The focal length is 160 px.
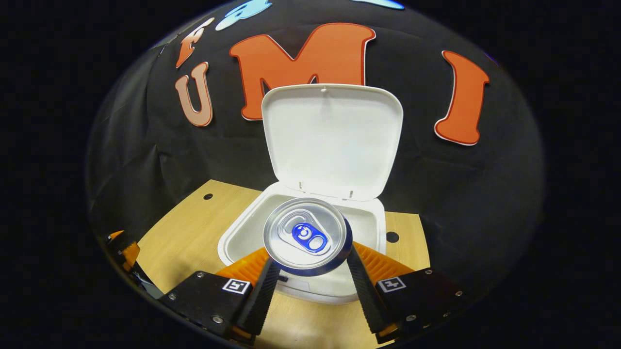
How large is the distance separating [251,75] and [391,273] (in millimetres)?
442

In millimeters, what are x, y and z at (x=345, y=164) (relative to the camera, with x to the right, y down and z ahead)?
(46, -23, 209)

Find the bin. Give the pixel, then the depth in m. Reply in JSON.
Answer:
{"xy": [233, 242], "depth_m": 0.160}

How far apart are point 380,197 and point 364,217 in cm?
29.1

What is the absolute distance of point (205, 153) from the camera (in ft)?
1.85

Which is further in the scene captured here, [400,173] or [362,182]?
[400,173]

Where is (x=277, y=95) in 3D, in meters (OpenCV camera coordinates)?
(-0.046, -0.124, 0.175)

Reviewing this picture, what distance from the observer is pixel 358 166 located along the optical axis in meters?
0.20

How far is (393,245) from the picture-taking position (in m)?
0.39

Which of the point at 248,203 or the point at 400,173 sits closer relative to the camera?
the point at 400,173

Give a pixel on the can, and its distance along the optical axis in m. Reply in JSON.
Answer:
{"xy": [307, 236], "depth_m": 0.104}

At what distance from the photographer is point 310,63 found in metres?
0.22

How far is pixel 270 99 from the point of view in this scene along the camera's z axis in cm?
18.2

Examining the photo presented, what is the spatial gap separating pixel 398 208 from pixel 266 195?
0.46 metres

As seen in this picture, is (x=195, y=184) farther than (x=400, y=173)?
Yes

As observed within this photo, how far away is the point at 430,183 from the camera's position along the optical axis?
0.35 metres

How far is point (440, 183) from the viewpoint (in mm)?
339

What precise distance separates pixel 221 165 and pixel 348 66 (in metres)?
0.62

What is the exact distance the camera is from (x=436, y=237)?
1.324 ft
